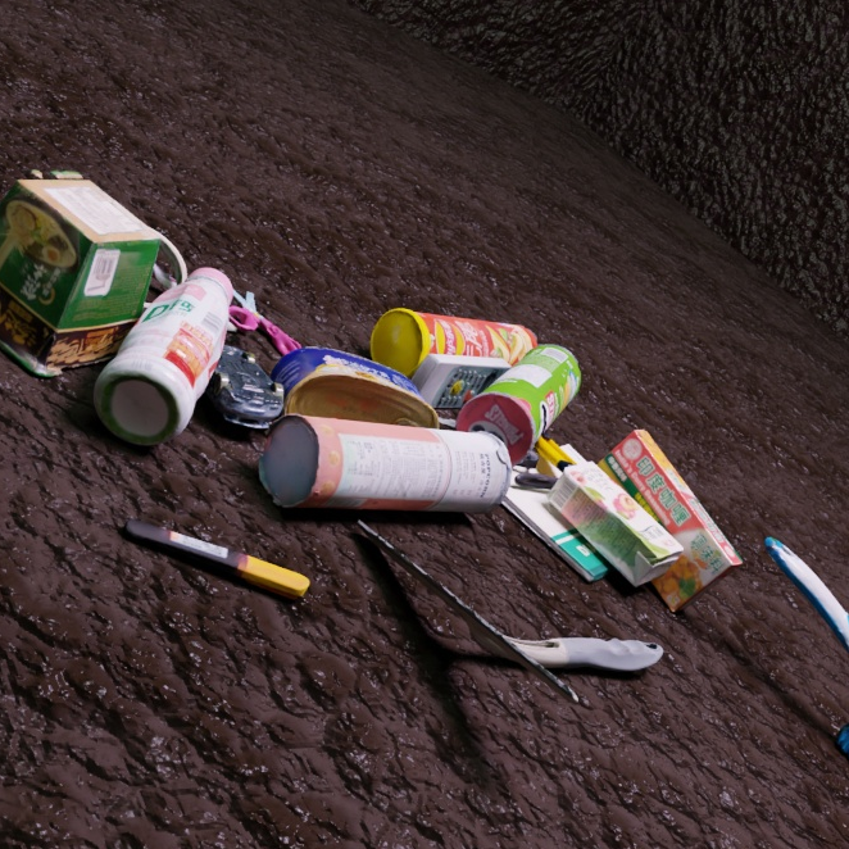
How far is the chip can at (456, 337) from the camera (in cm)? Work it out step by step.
Edges: (375, 323), (535, 347)
Real size across the view: about 16.9 cm
Apparent size = sqrt((535 - 375)^2 + (347 - 323)^2) = 162 px
Focal length: about 1180 px
Depth = focal length * real size / apparent size = 1180 * 16.9 / 162 = 123.1 cm
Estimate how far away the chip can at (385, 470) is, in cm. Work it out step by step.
Edges: (259, 461), (512, 470)
Real size across the view: about 20.0 cm
Apparent size = sqrt((512 - 259)^2 + (470 - 461)^2) = 253 px
Depth = focal length * real size / apparent size = 1180 * 20.0 / 253 = 93.3 cm
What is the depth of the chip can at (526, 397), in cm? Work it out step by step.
Edges: (562, 346), (492, 434)
Real size across the view: about 10.8 cm
Apparent size = sqrt((562 - 492)^2 + (434 - 346)^2) = 112 px
Depth = focal length * real size / apparent size = 1180 * 10.8 / 112 = 113.8 cm
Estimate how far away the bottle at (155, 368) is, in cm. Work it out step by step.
Edges: (210, 267), (123, 441)
Real size across the view: about 14.6 cm
Apparent size = sqrt((210 - 123)^2 + (441 - 267)^2) = 195 px
Depth = focal length * real size / apparent size = 1180 * 14.6 / 195 = 88.3 cm
